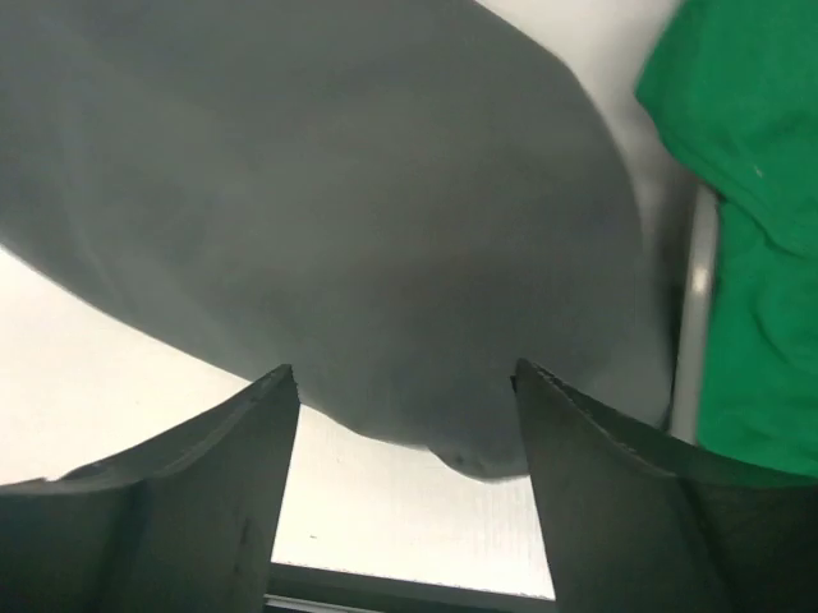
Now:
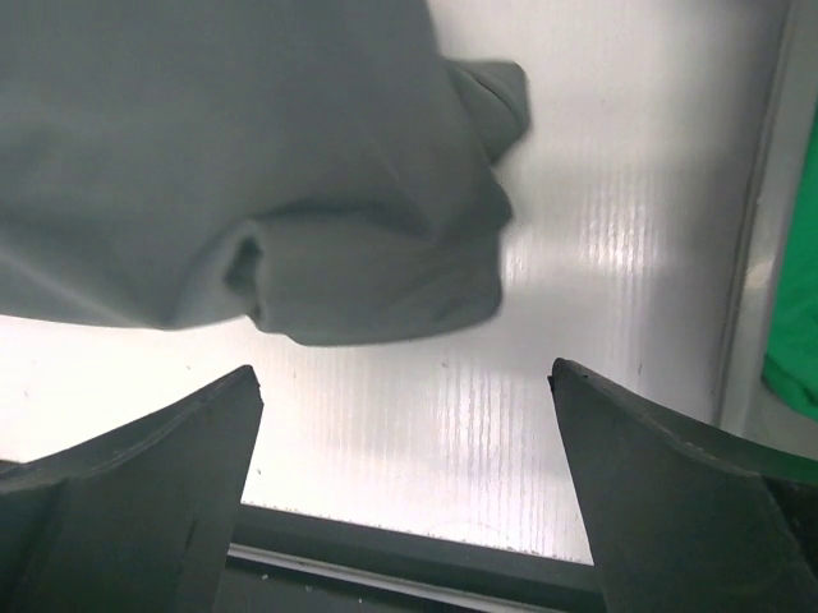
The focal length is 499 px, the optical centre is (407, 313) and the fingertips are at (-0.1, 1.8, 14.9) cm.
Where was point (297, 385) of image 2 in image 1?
[340, 467]
